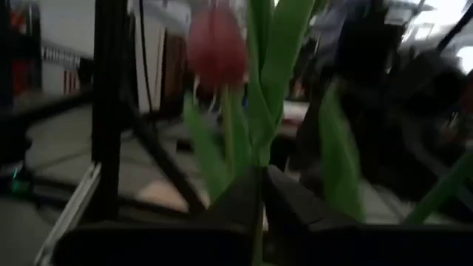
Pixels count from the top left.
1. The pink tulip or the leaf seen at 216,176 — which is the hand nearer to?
leaf
